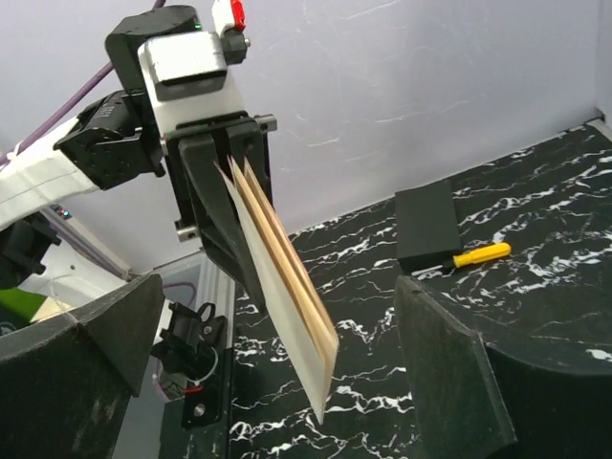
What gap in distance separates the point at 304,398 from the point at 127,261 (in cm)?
57.3

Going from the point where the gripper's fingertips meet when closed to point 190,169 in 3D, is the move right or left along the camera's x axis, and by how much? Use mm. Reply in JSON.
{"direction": "left", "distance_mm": 62}

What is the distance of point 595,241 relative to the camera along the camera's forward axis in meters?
0.588

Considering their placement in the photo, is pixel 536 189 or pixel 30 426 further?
pixel 536 189

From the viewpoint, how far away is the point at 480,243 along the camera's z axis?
66.2cm

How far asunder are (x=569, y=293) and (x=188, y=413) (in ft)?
1.927

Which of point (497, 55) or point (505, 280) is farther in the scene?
point (497, 55)

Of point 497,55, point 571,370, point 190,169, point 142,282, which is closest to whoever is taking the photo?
point 571,370

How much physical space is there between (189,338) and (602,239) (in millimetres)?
614

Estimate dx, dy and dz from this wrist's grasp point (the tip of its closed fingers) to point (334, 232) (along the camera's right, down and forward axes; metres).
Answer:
(0.065, -0.012, 0.662)

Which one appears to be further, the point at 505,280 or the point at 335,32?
the point at 335,32

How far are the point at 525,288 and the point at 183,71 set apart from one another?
545 mm

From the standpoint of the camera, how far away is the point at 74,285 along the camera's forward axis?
0.535 meters

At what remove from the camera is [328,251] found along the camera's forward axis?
0.783m

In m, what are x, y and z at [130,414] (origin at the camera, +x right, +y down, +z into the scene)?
(-0.308, 0.324, 0.712)

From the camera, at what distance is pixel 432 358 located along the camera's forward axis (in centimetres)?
10.9

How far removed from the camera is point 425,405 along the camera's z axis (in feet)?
0.379

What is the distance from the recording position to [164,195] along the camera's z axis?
832 mm

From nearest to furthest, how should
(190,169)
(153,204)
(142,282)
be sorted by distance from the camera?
1. (142,282)
2. (190,169)
3. (153,204)

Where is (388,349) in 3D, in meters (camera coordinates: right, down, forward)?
(0.120, 0.174, 0.603)

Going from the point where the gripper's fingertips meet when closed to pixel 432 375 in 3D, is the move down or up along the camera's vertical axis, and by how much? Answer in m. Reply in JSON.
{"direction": "down", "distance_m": 0.019}

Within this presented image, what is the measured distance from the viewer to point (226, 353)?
70.4cm

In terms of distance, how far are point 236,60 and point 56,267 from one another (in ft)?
1.376

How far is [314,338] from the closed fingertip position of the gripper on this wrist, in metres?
0.043

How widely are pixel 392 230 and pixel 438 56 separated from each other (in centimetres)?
29.9

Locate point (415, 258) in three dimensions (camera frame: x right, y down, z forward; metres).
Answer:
(0.175, 0.047, 0.666)

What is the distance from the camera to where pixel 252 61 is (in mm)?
662
